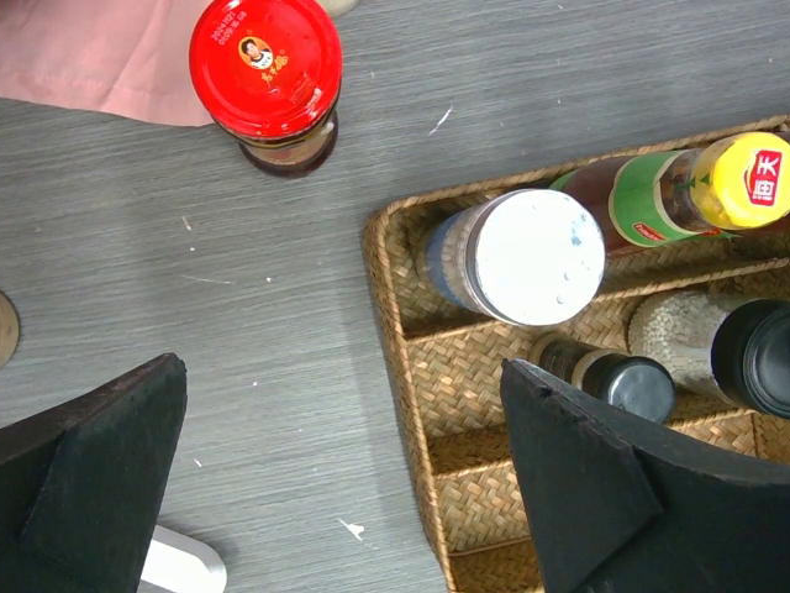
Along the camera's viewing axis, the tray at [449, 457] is thirty-four centimetres out.
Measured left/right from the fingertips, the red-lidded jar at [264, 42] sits three centimetres left.
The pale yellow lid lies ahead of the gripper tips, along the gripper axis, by six centimetres.
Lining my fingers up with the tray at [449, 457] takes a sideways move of seven centimetres right.
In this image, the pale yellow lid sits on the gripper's right.
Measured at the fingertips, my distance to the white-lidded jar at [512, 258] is ten centimetres.
